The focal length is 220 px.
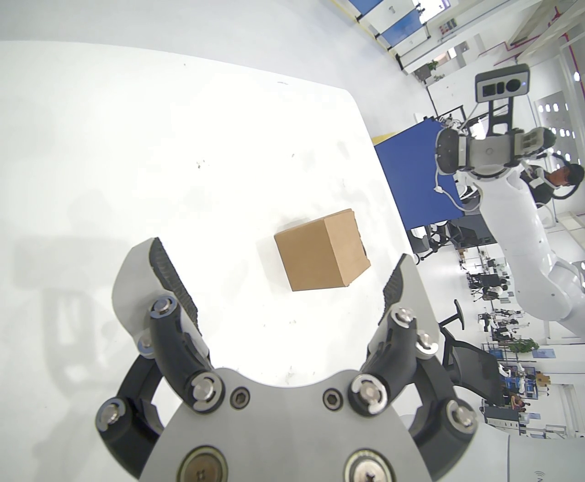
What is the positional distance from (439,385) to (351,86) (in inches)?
144.85

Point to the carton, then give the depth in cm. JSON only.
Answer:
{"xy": [320, 256], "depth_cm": 26.5}

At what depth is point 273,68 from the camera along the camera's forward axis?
1.684 metres

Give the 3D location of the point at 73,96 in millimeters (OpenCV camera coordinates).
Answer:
(-173, -123, 162)

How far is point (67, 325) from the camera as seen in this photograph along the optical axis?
137mm

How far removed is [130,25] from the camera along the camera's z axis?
3.035ft

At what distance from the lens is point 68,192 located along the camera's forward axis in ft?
0.497

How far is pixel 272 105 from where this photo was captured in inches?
13.79

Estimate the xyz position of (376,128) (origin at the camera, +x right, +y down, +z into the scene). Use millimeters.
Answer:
(1392, -1791, 3241)

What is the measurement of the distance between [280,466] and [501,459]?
51.1 centimetres

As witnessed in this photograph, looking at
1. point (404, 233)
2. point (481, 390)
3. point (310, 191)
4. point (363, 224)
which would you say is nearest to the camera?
point (310, 191)

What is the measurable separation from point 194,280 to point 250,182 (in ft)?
0.472

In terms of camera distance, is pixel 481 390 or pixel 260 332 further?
pixel 481 390

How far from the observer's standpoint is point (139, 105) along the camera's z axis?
7.90 inches

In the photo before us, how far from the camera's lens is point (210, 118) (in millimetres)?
258

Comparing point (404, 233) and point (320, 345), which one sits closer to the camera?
point (320, 345)

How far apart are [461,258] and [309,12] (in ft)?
19.217

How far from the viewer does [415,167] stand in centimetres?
133.8
